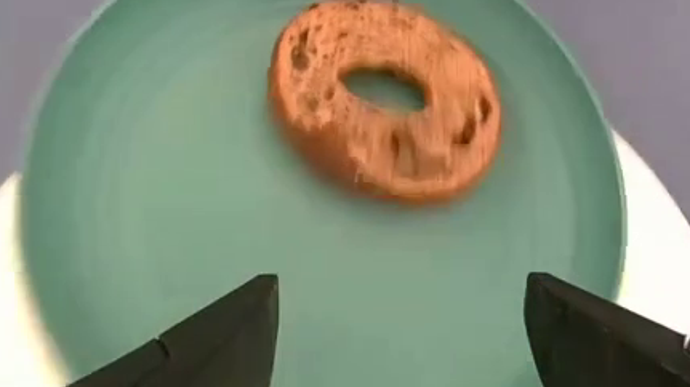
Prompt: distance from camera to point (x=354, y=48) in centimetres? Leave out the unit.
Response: 23.0

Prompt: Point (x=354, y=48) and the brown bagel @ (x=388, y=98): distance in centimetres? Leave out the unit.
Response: 2.8

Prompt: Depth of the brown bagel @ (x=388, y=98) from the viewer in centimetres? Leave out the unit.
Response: 23.9

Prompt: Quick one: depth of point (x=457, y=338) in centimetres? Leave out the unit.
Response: 22.3

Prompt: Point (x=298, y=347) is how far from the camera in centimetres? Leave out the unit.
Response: 22.2

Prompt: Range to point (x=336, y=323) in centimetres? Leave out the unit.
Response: 22.6

